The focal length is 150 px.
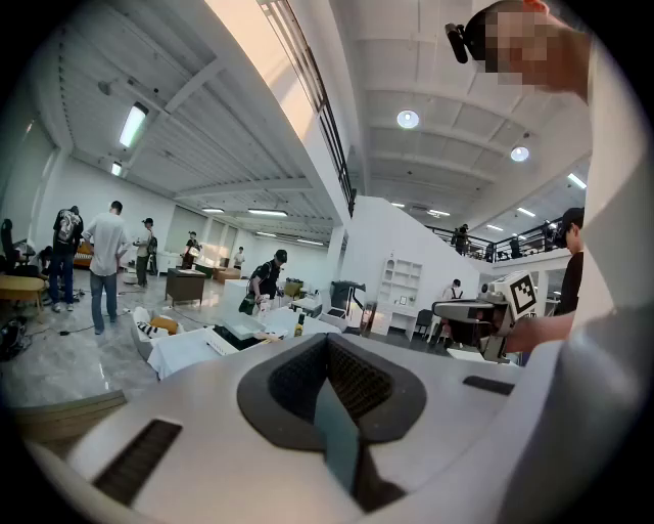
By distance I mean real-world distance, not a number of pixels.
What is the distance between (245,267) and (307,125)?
21.077 feet

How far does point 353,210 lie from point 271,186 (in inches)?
105.82

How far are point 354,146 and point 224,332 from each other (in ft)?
17.348

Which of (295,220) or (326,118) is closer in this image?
(326,118)

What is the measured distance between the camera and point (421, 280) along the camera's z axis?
143.34 inches

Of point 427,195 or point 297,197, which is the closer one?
point 297,197

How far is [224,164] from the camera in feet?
7.179

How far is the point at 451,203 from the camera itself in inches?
254.04

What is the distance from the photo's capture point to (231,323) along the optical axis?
684mm

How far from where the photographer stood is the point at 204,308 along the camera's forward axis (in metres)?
3.009

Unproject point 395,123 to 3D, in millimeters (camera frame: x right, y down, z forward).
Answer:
(2248, -4339, 3727)

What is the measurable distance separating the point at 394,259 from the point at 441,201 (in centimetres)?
590.1

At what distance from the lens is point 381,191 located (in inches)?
292.10

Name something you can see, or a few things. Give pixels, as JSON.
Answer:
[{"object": "table", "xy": [188, 350]}]

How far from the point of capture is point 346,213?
3.675 metres

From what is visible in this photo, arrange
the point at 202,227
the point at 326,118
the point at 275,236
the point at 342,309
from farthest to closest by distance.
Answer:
the point at 275,236 → the point at 202,227 → the point at 342,309 → the point at 326,118

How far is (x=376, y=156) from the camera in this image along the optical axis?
5380mm

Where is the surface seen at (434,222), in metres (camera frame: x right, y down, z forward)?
(5.824, -1.944, 7.120)
